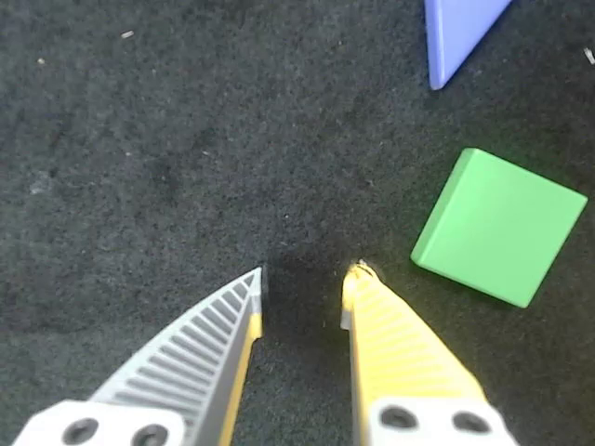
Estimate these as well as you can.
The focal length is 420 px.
<question>How much is the width of the green square @ (499,228) (cm)?</question>
<answer>3.9 cm</answer>
<question>What is the distance between the camera and the green square @ (499,228) (cm)?</question>
<answer>12.7 cm</answer>
